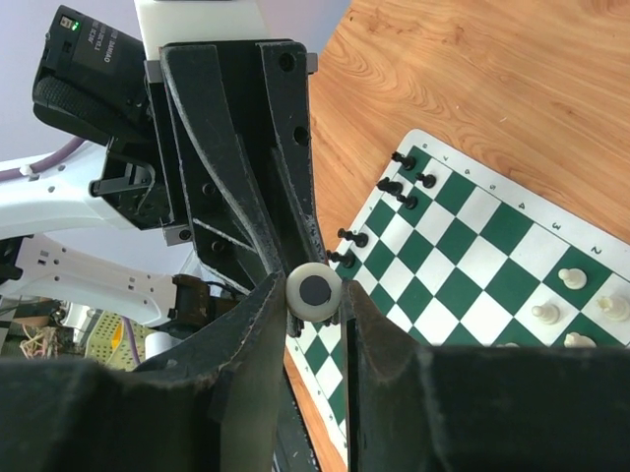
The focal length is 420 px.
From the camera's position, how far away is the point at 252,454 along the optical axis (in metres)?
0.085

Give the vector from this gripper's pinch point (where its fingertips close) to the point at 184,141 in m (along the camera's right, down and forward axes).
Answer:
(-0.057, -0.059, 0.037)

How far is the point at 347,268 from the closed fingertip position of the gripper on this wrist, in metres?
0.384

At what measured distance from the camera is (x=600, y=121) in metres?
0.333

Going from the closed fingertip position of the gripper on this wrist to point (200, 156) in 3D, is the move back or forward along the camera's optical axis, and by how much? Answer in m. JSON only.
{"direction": "forward", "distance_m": 0.023}

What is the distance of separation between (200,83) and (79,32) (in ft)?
0.338

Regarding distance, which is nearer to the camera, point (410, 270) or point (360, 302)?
point (360, 302)

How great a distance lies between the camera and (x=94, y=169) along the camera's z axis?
1.081ft

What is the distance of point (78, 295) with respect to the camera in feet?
1.628

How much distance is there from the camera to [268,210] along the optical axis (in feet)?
0.614

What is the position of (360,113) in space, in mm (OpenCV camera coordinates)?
(66, -175, 600)

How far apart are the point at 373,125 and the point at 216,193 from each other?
41.0 centimetres

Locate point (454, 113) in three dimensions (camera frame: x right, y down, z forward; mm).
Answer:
(154, -135, 460)

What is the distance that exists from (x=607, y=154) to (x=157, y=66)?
1.080 ft

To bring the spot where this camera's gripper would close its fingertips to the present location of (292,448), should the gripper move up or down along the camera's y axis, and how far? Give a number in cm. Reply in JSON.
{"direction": "down", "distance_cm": 24.6}

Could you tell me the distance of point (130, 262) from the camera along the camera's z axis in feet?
2.995

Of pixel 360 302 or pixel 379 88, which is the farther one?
pixel 379 88

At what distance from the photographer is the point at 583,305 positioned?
30.8cm

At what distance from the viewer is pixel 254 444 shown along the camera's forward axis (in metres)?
0.086

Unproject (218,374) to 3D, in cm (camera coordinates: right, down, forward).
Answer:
(-1.5, 2.2, 6.7)

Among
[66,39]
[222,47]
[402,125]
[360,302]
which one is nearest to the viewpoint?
[360,302]

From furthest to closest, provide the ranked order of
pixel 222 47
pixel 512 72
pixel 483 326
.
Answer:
pixel 512 72 > pixel 483 326 > pixel 222 47

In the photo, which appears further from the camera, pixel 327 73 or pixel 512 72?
pixel 327 73

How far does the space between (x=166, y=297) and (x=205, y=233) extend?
1.330 feet

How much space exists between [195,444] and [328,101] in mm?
667

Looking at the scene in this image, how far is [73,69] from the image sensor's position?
22.6 cm
